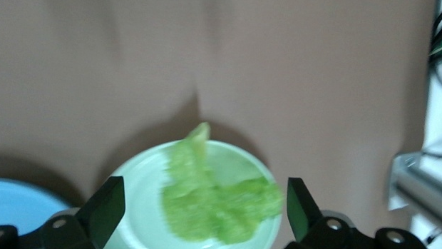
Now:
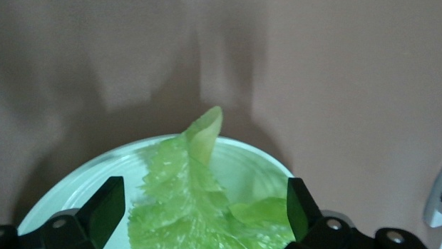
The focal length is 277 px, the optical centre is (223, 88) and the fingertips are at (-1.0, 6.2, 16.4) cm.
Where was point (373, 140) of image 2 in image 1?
[327, 141]
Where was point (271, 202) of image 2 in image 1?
[248, 183]
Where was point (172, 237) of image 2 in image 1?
[185, 205]
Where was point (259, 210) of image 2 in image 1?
[240, 188]
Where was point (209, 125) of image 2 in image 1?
[199, 133]
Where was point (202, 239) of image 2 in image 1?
[205, 208]
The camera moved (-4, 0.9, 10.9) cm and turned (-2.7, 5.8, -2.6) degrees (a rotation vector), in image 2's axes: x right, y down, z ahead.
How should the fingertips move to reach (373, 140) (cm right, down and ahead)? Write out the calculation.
Same point in image 1: (327, 141)
Lens distortion: small
With the camera's turn undone = (327, 141) rotated by (2.7, -5.8, 2.6) degrees = (293, 130)
Parallax in x = 293 - 373 = -80 px
Pixels from centre = 293 - 223 = 70 px
Depth = (focal length * move right - pixels from centre * move ahead) / parallax = (277 * (-4) - 70 * 10.9) / (-80) = (-1108 - 763) / (-80) = -1871 / (-80) = 23.4 cm
Right of the camera = (x - centre x) * depth / focal length = (373 - 223) * 23.4 / 277 = 12.7 cm
Down from the camera = (y - centre y) * depth / focal length = (140 - 88) * 23.4 / 277 = 4.4 cm
From the fingertips = (right, down, depth) - fingertips = (12.7, 4.4, 23.4) - (-1.0, 6.2, 16.4) = (13.7, -1.8, 7.0) cm
Between the fingers? no
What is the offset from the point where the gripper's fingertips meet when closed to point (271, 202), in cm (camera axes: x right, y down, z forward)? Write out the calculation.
Same point in image 1: (248, 183)
Lens distortion: small
With the camera's turn undone = (248, 183) rotated by (2.7, -5.8, 2.6) degrees = (216, 169)
Parallax in x = 216 - 271 = -55 px
Pixels from centre = 216 - 223 = -7 px
Depth = (focal length * move right - pixels from centre * move ahead) / parallax = (277 * (-4) - (-7) * 10.9) / (-55) = (-1108 - (-76.3)) / (-55) = -1031.7 / (-55) = 18.8 cm
Right of the camera = (x - centre x) * depth / focal length = (271 - 223) * 18.8 / 277 = 3.3 cm
Down from the camera = (y - centre y) * depth / focal length = (202 - 88) * 18.8 / 277 = 7.7 cm
From the fingertips = (right, down, depth) - fingertips = (3.3, 7.7, 18.8) - (-1.0, 6.2, 16.4) = (4.3, 1.5, 2.4) cm
Between the fingers? no
